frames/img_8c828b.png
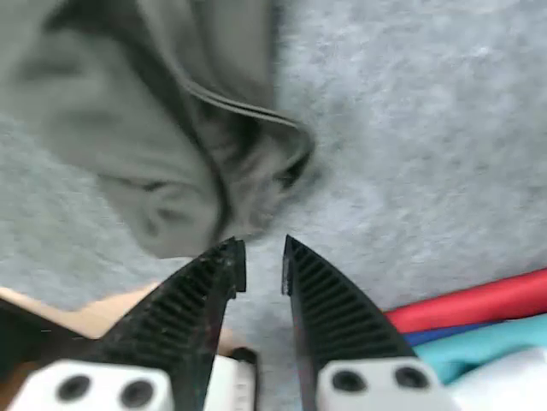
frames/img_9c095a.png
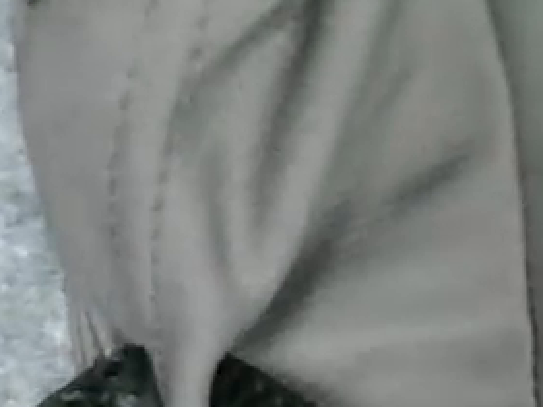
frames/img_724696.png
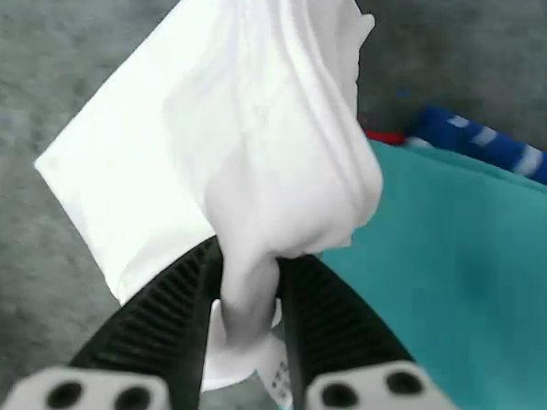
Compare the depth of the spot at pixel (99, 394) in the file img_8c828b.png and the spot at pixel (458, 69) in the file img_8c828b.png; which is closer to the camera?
The spot at pixel (99, 394) in the file img_8c828b.png.
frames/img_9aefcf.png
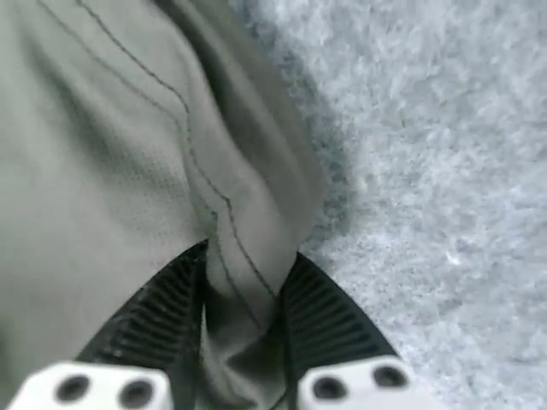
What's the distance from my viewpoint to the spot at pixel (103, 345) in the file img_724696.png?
8.6 cm.
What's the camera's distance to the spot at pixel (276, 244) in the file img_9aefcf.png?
10.9 cm.
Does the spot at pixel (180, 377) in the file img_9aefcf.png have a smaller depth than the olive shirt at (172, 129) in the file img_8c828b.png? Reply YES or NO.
YES.
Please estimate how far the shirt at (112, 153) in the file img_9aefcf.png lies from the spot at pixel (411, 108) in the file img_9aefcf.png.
8.6 cm.
